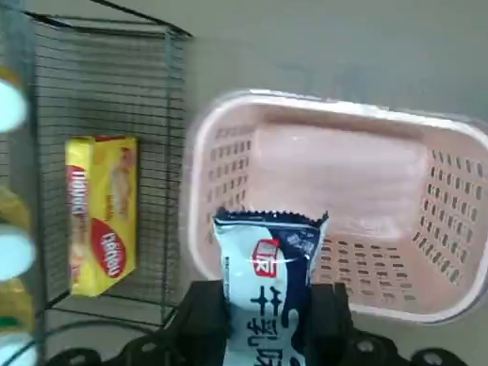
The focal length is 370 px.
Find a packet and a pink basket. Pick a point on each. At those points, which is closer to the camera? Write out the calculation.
Packet: at (101, 163), depth ≈ 44.3 cm
Pink basket: at (415, 189), depth ≈ 49.1 cm
Comparison: 44.3 < 49.1
Answer: packet
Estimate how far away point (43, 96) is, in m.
0.514
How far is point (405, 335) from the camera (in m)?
0.537
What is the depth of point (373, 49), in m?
0.467
